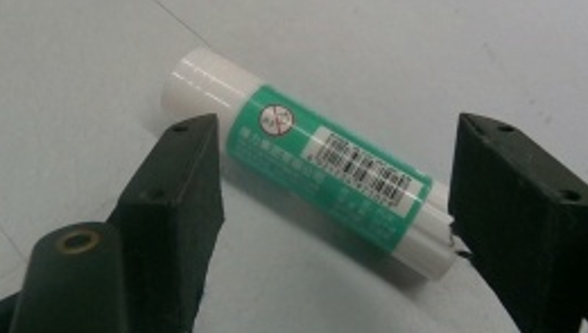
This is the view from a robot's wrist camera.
Looking at this photo, what's the depth of the spot at pixel (x=227, y=105)? Roughly is fine.
Answer:
6 in.
Say the depth of the spot at pixel (x=571, y=116). Roughly is fine.
Answer:
7 in.
What's the z-distance of the spot at pixel (x=66, y=216) from the camera? Roughly is fine.
Answer:
6 in.
How long would a straight line from the spot at pixel (x=274, y=234) to the spot at pixel (x=297, y=19) be? Roughly is fine.
Answer:
4 in.
Check whether the distance from the camera to the spot at pixel (x=351, y=82) is below 20 in. (yes/no)
Answer:
Yes.
Tell me how far into the scene the spot at pixel (x=274, y=234) sits, measured from the camera. Roughly is fine.
Answer:
6 in.
Roughly how far is the spot at pixel (x=351, y=82) from the spot at pixel (x=571, y=116) in the actual scene? Roughly is fine.
Answer:
3 in.
